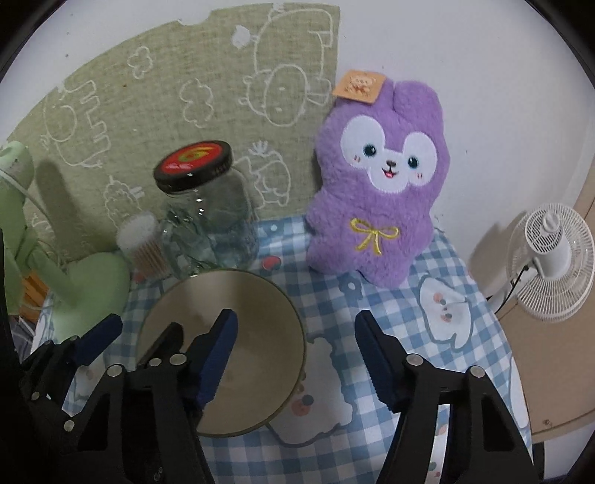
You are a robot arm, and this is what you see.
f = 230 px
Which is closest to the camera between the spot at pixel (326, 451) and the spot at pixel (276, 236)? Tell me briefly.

Closer: the spot at pixel (326, 451)

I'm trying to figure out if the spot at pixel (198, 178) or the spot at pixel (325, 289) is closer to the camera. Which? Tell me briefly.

The spot at pixel (198, 178) is closer to the camera.

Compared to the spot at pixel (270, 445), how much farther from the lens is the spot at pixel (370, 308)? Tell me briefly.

The spot at pixel (370, 308) is 8.3 cm farther back.

